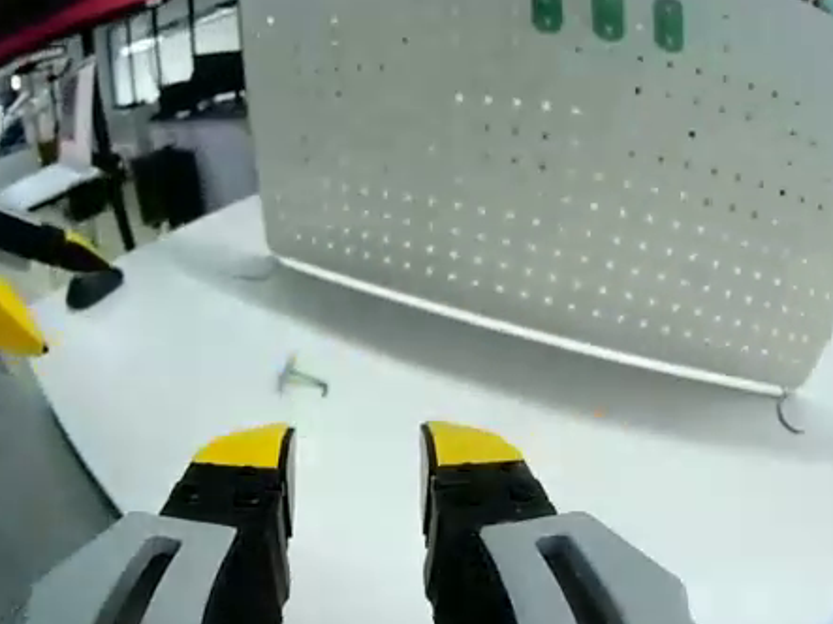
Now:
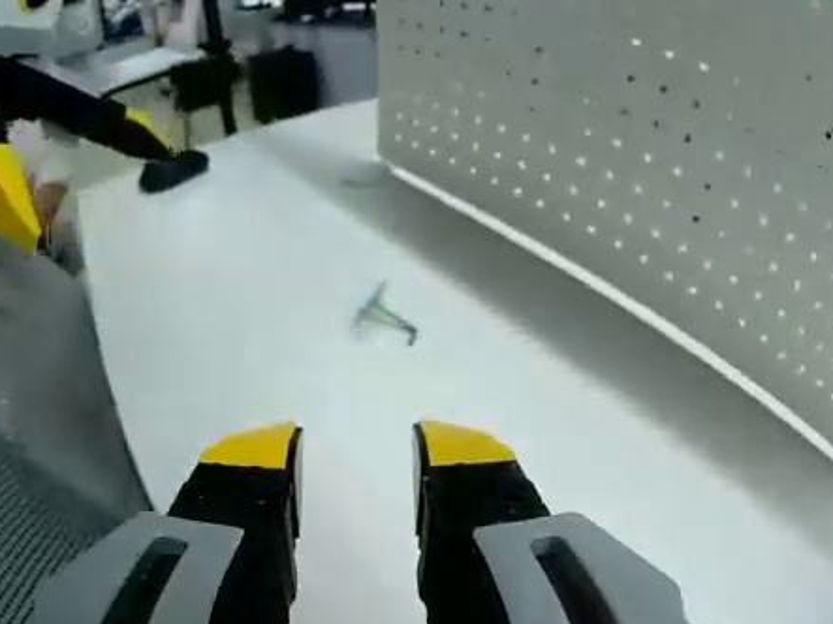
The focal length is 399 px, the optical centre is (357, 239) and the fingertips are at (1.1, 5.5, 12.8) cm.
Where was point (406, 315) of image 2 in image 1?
[317, 375]
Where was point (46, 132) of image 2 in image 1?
out of view
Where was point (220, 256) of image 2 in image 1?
[155, 356]
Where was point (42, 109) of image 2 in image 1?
out of view
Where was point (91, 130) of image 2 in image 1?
[39, 254]
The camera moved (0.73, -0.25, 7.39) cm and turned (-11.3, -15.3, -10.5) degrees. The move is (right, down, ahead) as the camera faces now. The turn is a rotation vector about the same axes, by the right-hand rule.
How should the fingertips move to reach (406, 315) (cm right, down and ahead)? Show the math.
Match in image 1: (317, 375)
Lens distortion: too large to triangulate
Depth by eye ≈ 28.6 cm
Right of the camera ≈ 3.5 cm
Down from the camera ≈ 5.6 cm
From the fingertips = (right, down, depth) - fingertips = (3.5, 5.6, 28.6) - (1.1, 5.5, 12.8) = (2.4, 0.1, 15.8) cm
Between the fingers? no
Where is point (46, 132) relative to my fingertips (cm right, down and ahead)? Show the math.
Match in image 1: out of view, so can't triangulate
Depth by eye ≈ 19.0 cm
Right of the camera ≈ -19.9 cm
Down from the camera ≈ -6.8 cm
From the fingertips = (right, down, depth) - fingertips = (-19.9, -6.8, 19.0) - (1.1, 5.5, 12.8) = (-21.0, -12.3, 6.2) cm
Between the fingers? no
